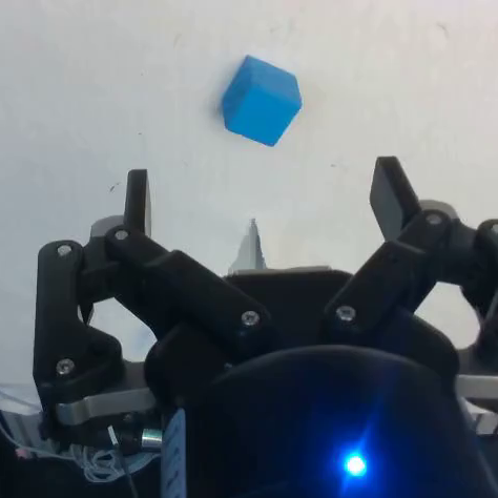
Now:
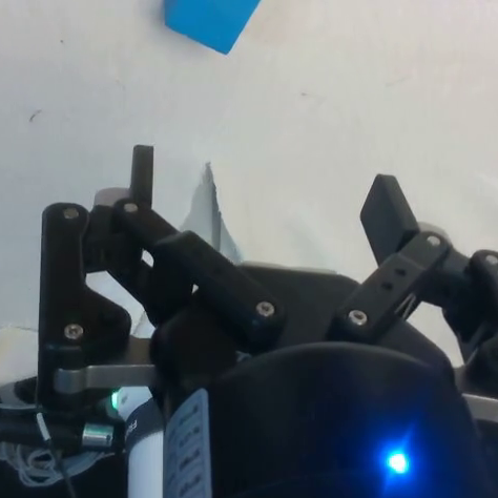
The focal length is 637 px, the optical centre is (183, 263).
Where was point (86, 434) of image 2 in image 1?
[145, 437]
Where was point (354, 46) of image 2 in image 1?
[374, 130]
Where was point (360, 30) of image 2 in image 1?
[379, 119]
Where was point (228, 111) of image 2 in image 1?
[271, 180]
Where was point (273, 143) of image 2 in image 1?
[308, 202]
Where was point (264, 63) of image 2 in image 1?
[301, 144]
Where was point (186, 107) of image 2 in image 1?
[237, 178]
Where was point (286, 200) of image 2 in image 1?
[318, 245]
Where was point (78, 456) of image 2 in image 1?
[135, 456]
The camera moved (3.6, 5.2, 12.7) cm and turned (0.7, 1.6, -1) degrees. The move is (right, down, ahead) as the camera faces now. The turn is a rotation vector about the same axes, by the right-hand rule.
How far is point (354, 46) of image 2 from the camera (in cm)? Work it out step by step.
Match in image 1: (374, 130)
Lens distortion: small
Corrected for the turn = (374, 130) rotated by (-0.7, -1.6, 1) degrees = (357, 142)
Disparity in y = 142 - 46 = 96 px
Pixels from centre = 142 - 263 = -121 px
Depth = (focal length * move down - pixels from centre * move ahead) / disparity = (637 * 5.2 - (-121) * 12.7) / 96 = (3312.4 - (-1536.7)) / 96 = 4849.1 / 96 = 50.5 cm
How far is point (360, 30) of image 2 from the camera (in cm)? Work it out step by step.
Match in image 1: (379, 119)
Lens distortion: small
Corrected for the turn = (379, 119) rotated by (-0.7, -1.6, 1) degrees = (362, 132)
Disparity in y = 132 - 30 = 102 px
Pixels from centre = 132 - 263 = -131 px
Depth = (focal length * move down - pixels from centre * move ahead) / disparity = (637 * 5.2 - (-131) * 12.7) / 102 = (3312.4 - (-1663.7)) / 102 = 4976.1 / 102 = 48.8 cm
